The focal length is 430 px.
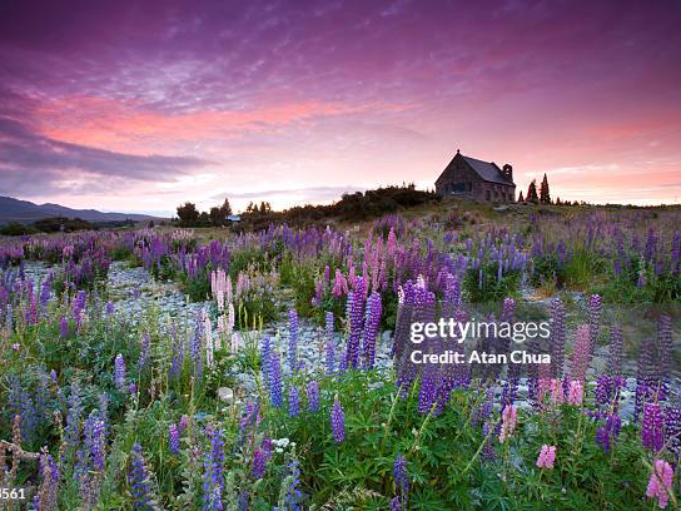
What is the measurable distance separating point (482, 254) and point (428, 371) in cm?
687

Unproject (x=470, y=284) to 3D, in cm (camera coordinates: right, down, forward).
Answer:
(248, 56, 827)

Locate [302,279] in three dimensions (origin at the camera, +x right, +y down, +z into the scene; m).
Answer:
(-0.75, 0.48, 8.32)

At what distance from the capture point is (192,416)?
2832 mm

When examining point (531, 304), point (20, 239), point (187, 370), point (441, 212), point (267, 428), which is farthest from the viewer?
point (441, 212)

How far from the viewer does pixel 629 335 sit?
21.1ft

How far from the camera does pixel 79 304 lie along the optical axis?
17.6 feet

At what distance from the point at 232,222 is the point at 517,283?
74.1ft

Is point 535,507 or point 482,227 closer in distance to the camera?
point 535,507

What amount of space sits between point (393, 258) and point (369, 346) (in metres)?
4.31

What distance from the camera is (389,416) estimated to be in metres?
2.59

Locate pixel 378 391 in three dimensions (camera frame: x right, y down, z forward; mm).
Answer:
(266, 951, 2997)

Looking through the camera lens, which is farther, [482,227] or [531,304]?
[482,227]

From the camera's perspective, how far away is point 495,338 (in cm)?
335

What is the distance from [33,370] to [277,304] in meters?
4.39

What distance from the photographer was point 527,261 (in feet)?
30.2

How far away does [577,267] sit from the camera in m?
9.17

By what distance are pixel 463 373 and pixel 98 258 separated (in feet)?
37.1

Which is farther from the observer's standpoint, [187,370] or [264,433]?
[187,370]

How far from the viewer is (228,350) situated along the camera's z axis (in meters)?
5.16

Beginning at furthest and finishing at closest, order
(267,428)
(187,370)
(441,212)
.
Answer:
(441,212) > (187,370) > (267,428)

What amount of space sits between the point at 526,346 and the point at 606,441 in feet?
2.90

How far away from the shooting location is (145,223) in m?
30.8
